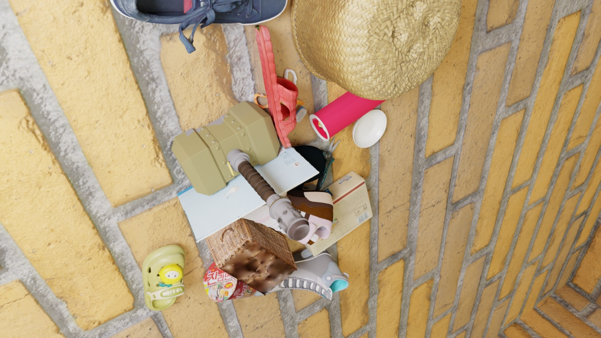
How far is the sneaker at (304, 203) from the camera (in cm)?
95.2
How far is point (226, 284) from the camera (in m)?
1.01
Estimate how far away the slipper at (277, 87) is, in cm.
82.4
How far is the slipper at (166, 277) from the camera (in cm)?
95.1
